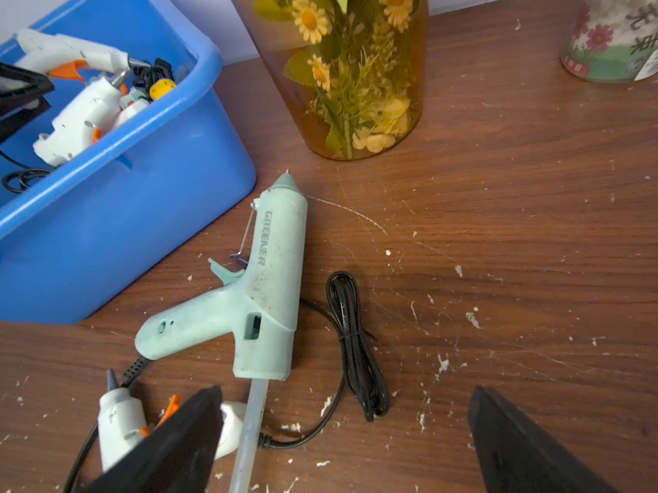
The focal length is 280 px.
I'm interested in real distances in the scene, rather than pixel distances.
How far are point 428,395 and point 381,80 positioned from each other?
233 mm

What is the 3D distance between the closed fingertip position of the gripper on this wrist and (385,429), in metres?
0.117

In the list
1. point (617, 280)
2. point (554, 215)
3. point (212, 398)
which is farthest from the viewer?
point (554, 215)

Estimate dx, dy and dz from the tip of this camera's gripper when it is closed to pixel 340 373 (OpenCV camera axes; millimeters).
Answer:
(2, 39, 117)

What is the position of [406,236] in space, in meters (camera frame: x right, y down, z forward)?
(0.070, -0.008, 0.245)

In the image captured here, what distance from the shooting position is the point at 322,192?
296 millimetres

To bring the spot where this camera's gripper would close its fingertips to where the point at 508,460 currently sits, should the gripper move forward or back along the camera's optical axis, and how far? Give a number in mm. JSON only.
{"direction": "back", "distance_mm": 20}

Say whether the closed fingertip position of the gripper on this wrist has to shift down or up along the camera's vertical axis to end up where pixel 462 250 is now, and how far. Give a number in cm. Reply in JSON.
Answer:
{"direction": "up", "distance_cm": 4.8}

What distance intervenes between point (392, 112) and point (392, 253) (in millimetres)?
128

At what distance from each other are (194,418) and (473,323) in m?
0.188

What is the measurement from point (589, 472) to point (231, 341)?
24.0cm

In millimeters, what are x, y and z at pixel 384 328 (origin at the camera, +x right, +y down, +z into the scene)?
(44, 60, 216)

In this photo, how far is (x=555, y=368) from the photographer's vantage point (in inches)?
6.84

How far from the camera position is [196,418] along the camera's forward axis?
0.256ft

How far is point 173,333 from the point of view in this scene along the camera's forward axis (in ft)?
0.748

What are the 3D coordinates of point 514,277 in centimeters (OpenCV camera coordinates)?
(14.0, 2.2, 20.5)

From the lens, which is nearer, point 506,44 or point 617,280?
point 617,280

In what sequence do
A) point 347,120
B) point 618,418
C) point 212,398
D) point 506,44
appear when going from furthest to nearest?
point 506,44 > point 347,120 > point 618,418 > point 212,398

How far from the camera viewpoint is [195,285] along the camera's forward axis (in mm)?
288

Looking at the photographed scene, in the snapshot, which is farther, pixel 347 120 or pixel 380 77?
pixel 347 120

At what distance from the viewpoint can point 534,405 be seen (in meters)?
0.168

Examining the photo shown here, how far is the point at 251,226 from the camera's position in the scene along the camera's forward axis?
304 mm

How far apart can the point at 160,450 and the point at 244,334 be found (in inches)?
5.44

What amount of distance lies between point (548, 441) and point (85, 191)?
28.7 cm

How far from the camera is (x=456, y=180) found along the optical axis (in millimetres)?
257

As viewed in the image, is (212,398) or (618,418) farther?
(618,418)

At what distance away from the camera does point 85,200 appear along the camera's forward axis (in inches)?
8.45
